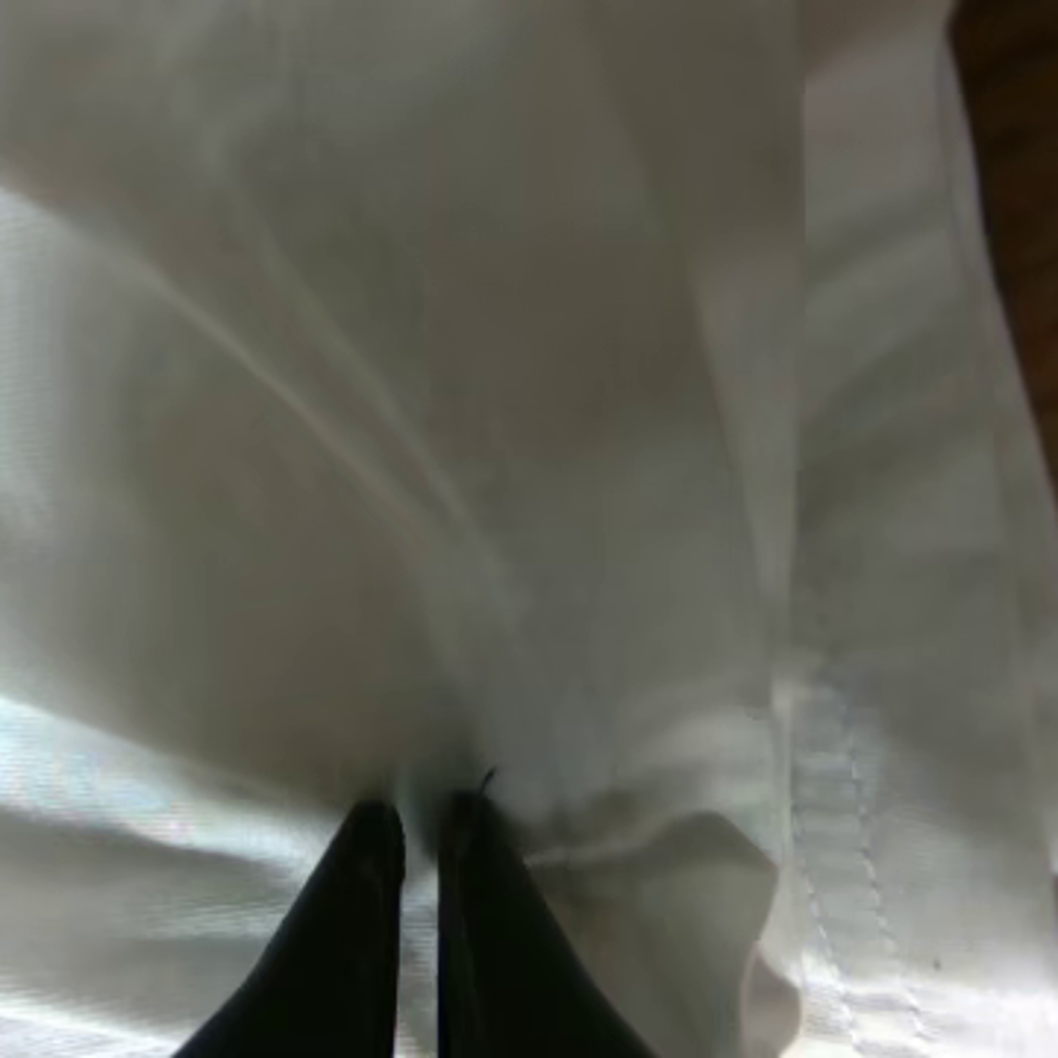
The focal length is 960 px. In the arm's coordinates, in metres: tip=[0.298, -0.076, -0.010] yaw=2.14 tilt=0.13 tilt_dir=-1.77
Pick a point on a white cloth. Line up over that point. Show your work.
White cloth: pixel (145, 368)
Spot straight below the gripper: (421, 853)
Gap right in the image ~ -0.024 m
Gap up in the image ~ 0.049 m
Image right, in the arm's axes = (cos(yaw), sin(yaw)) = (cos(2.14), sin(2.14)) = (-0.539, 0.842)
Image up, in the arm's axes = (-sin(yaw), cos(yaw)) = (-0.842, -0.539)
Move = gap right * image right + gap up * image up = -0.024 * (-0.539, 0.842) + 0.049 * (-0.842, -0.539) = (-0.028, -0.047) m
Goal = tip + move = (0.298, -0.076) + (-0.028, -0.047) = (0.270, -0.123) m
Length of the move = sqrt((-0.028)**2 + (-0.047)**2) = 0.055 m
Lined up before moving (within 0.02 m)? 0.055 >= 0.02, so no
